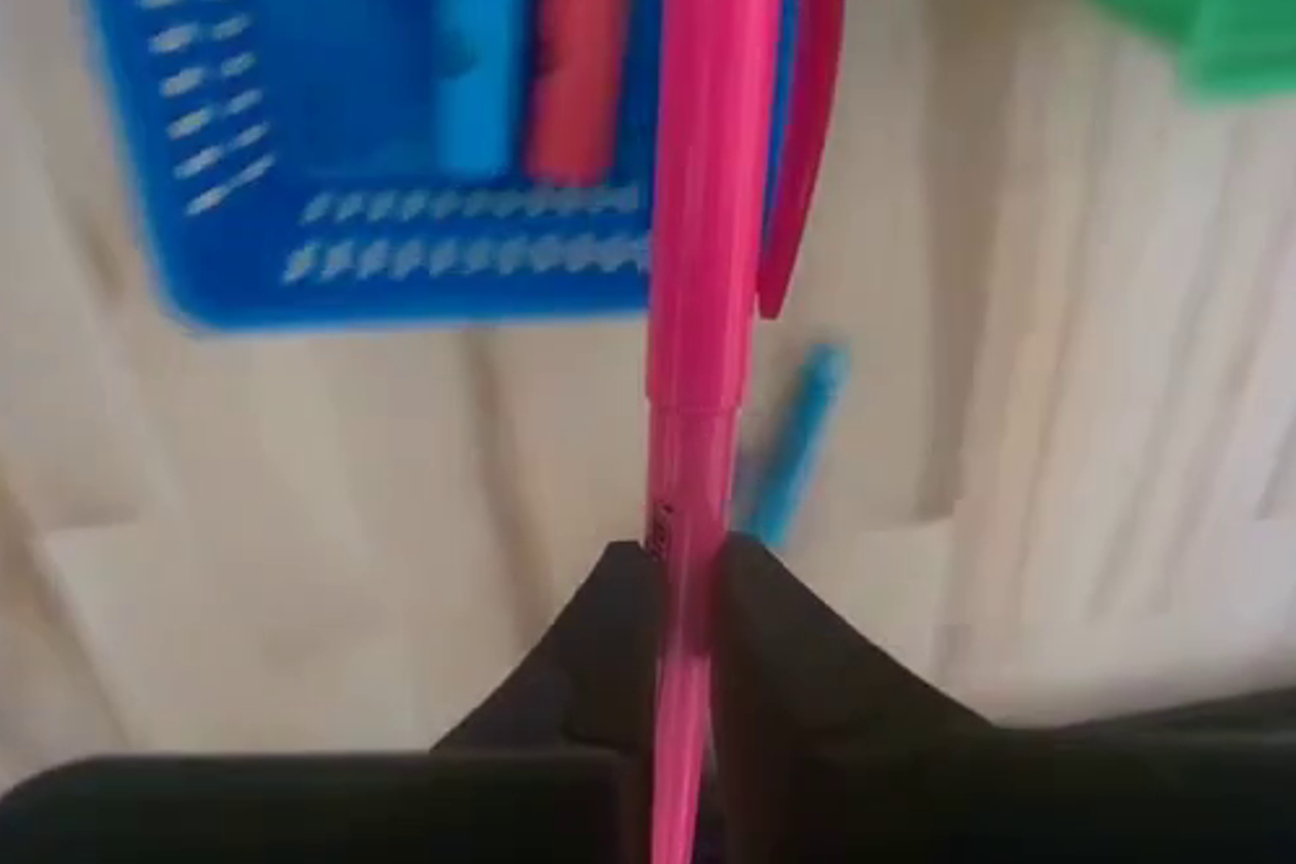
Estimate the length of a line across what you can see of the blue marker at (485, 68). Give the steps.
Real size ≈ 1.7 cm
Edge pixels: (439, 67), (522, 69)
Apparent size = √((522 - 439)² + (69 - 67)²) = 83 px
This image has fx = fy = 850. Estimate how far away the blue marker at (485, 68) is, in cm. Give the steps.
Distance from the camera = focal length × real size / apparent size = 850 × 1.7 / 83 = 17.4 cm
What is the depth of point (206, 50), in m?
0.159
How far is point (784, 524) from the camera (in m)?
0.263
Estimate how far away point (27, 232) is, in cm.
19.9
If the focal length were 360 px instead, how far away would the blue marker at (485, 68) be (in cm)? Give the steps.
Distance from the camera = focal length × real size / apparent size = 360 × 1.7 / 83 = 7.4 cm
